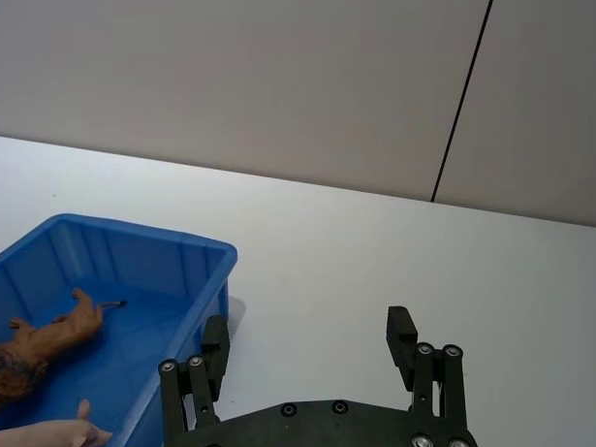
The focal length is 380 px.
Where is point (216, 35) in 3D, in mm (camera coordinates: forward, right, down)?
(488, -104, -242)

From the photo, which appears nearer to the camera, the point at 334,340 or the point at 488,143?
the point at 334,340

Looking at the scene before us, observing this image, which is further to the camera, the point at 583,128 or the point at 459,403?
the point at 583,128

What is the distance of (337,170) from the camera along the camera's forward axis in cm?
55.6

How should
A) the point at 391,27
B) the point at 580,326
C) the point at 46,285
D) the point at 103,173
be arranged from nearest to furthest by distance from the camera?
the point at 46,285 → the point at 580,326 → the point at 391,27 → the point at 103,173

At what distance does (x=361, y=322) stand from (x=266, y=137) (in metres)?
0.31

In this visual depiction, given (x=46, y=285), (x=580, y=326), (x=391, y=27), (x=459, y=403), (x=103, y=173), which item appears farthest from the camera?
(x=103, y=173)

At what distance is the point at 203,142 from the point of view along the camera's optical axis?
1.892 ft

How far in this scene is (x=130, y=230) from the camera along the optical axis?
0.34 m

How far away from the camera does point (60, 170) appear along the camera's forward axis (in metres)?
0.55

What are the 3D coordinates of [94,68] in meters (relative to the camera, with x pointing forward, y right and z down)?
(0.545, -0.293, -0.224)

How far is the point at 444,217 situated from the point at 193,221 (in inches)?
12.81

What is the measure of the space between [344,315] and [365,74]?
29.9cm

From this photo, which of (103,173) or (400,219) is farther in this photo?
(103,173)

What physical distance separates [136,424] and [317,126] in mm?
421

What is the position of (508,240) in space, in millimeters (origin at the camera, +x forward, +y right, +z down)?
(474, 262, 22)

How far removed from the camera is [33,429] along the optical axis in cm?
21.3

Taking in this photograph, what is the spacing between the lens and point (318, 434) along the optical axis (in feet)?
0.34

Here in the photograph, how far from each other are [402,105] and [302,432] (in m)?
0.46

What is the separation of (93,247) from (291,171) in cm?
30.2

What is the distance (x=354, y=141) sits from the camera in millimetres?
527

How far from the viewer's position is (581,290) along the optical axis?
16.16 inches

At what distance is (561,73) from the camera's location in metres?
0.43
